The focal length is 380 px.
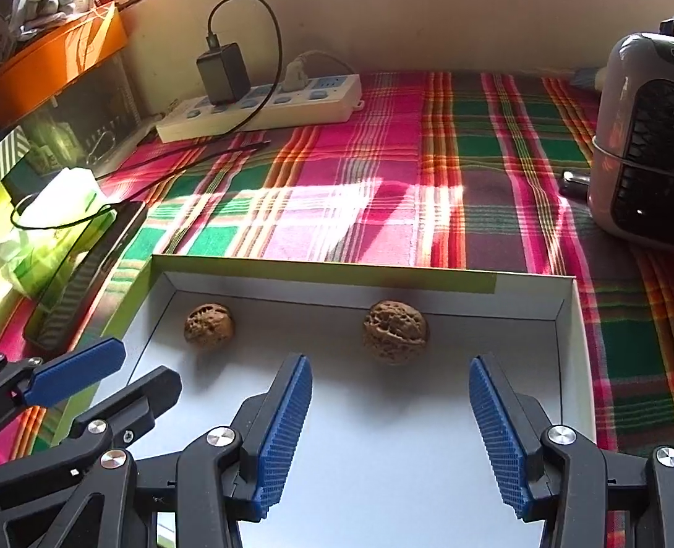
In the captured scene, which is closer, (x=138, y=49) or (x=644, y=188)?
(x=644, y=188)

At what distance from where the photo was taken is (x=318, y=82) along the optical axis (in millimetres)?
383

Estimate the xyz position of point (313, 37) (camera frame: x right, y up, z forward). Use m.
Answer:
(-0.038, 0.297, 0.415)

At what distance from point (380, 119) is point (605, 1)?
31.5 cm

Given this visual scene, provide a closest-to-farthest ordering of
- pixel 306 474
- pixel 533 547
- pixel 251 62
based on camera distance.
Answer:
pixel 533 547 → pixel 306 474 → pixel 251 62

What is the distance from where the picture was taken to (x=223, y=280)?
0.220 meters

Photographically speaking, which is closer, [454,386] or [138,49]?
[454,386]

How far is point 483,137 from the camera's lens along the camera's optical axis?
0.976ft

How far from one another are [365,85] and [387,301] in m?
0.341

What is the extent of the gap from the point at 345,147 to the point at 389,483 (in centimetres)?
26.7

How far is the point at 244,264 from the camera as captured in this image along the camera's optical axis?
8.00 inches

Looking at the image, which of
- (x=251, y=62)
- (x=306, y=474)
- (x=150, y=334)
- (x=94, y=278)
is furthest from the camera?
(x=251, y=62)

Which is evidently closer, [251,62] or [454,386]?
[454,386]

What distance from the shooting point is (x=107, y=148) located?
18.38 inches

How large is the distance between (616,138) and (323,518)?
0.235m

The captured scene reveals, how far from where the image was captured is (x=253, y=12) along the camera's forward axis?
1.310 feet

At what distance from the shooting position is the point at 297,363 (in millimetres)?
111

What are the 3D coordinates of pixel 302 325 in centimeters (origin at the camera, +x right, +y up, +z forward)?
(-1.9, -2.7, 20.4)

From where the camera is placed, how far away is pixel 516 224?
224mm

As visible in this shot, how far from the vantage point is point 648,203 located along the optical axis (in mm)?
158

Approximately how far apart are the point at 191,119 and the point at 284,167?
0.591 ft

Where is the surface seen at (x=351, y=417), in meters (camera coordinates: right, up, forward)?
(0.005, -0.066, 0.166)

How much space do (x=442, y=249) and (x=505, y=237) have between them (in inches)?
1.64
